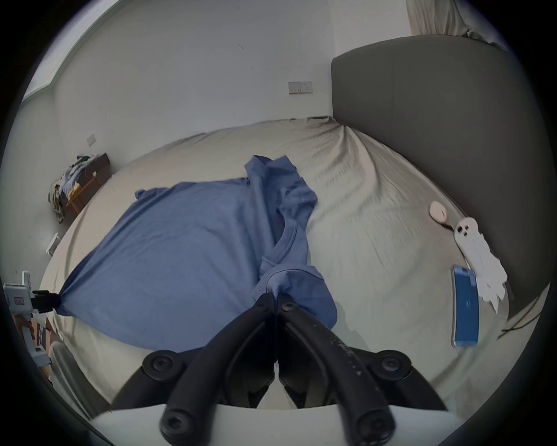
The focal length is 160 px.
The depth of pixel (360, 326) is 16.3 centimetres.
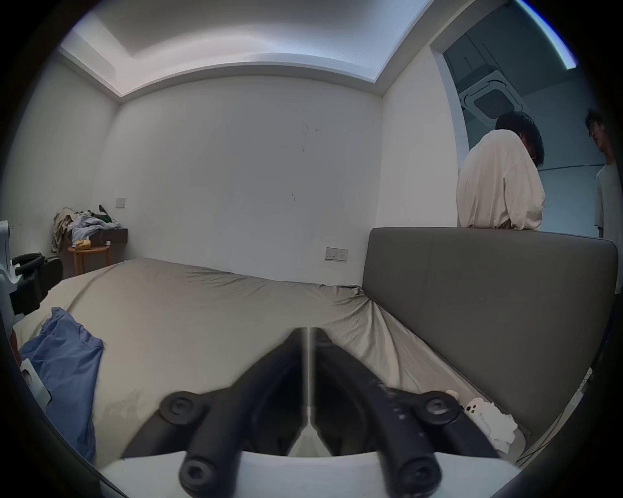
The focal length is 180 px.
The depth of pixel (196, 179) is 124.3 centimetres.
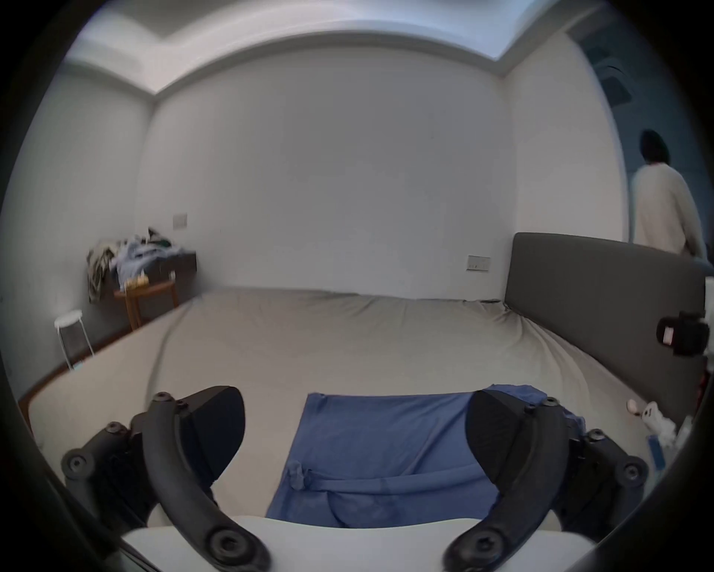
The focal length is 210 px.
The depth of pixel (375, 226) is 121.3 centimetres.
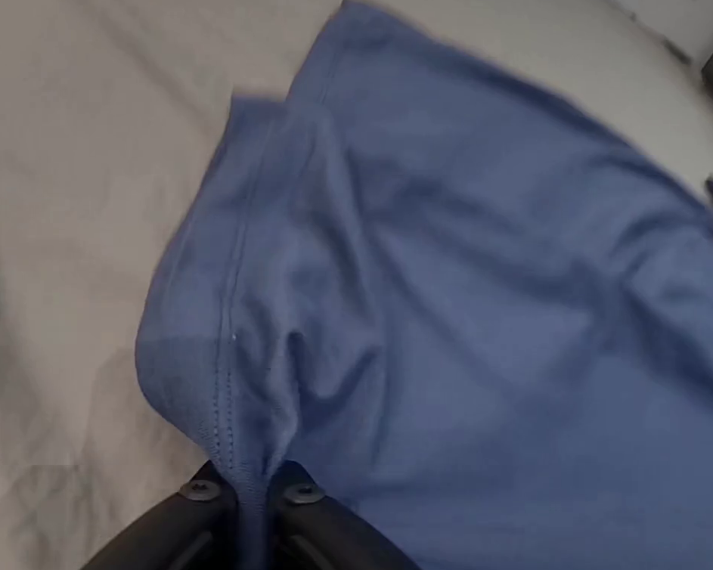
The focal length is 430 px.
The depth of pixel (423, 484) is 16.2 centimetres.
